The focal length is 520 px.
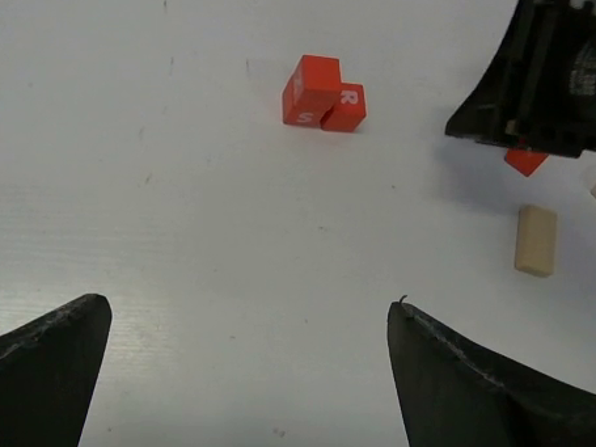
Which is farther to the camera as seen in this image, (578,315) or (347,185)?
(578,315)

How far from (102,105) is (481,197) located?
1.092 feet

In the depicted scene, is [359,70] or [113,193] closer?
[113,193]

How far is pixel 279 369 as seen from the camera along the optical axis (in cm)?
37.6

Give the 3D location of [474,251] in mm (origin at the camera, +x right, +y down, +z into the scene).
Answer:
(153, 24, 456)

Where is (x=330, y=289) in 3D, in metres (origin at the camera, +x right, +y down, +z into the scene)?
(0.026, 0.052, 0.406)

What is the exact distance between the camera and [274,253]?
401 millimetres

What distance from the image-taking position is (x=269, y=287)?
39.2 centimetres

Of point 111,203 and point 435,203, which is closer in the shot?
point 111,203

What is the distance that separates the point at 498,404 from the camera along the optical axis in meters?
0.08

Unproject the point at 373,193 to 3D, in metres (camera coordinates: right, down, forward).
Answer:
(0.064, -0.025, 0.443)

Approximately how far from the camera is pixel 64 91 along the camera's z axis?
1.277ft

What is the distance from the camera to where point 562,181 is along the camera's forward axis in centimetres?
50.8

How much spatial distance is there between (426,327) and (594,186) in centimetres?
48.0

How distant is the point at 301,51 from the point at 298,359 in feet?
0.87

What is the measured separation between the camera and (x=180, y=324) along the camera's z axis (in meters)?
0.36

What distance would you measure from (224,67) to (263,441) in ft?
0.98

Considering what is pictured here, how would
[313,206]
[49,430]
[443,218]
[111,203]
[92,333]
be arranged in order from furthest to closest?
[443,218]
[313,206]
[111,203]
[92,333]
[49,430]

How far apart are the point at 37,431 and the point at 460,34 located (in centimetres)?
52.6

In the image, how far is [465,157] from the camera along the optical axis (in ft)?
1.58

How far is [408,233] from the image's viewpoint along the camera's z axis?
1.448 feet

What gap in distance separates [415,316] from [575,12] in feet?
0.93

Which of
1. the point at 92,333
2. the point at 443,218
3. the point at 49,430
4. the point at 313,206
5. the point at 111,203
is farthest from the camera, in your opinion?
the point at 443,218
